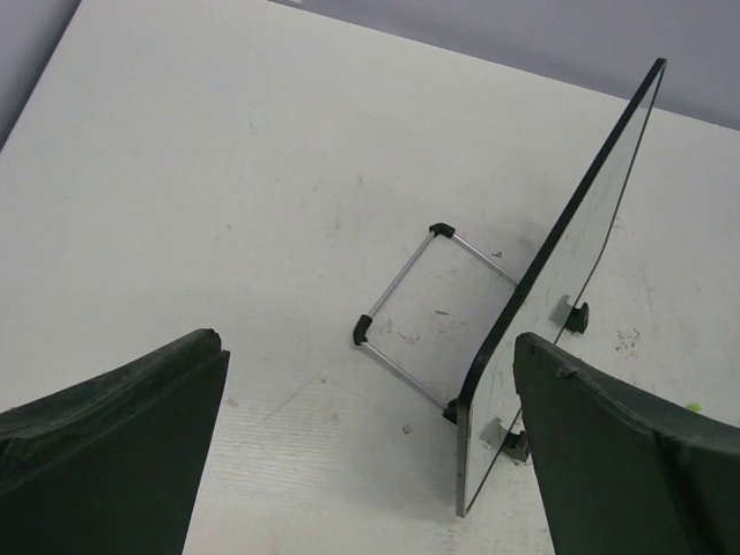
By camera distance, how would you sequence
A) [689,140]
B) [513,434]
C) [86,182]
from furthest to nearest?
[689,140]
[86,182]
[513,434]

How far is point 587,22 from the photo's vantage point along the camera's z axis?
1.878ft

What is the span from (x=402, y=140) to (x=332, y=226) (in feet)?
0.446

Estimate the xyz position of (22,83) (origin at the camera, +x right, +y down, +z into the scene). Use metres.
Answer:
(-0.320, -0.178, 0.467)

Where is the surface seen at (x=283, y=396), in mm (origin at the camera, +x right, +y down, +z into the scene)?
(-66, 91, 386)

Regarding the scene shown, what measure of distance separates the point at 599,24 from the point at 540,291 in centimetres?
47.5

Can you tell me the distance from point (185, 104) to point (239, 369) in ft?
0.880

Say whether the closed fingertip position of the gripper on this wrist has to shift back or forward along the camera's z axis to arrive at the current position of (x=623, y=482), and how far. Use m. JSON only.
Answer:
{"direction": "back", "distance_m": 0.072}

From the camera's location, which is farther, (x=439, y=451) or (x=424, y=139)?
(x=424, y=139)

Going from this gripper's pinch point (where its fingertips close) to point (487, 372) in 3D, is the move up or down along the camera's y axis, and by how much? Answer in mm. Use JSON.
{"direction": "down", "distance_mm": 23}

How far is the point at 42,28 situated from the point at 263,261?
0.317 m

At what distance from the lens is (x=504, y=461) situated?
0.401m

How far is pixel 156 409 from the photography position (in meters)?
0.107

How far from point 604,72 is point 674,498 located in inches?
27.08

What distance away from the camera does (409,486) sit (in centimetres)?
37.6

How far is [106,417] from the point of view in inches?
3.51

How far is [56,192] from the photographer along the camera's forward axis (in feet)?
1.373

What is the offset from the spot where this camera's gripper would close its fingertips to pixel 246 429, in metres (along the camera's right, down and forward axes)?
(-0.090, 0.094, 0.221)

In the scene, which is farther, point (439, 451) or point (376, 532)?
point (439, 451)

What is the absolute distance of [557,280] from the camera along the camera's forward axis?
29.8cm

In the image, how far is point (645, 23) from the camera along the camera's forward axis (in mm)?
566

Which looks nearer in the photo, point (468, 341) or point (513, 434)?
point (513, 434)

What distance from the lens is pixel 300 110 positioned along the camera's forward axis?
0.515 meters

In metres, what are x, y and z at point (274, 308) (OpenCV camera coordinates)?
(-0.079, 0.026, 0.416)

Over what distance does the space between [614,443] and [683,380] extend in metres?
0.480

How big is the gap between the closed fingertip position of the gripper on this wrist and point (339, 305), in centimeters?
28.2

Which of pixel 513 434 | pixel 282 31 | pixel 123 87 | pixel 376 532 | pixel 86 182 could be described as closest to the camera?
pixel 376 532
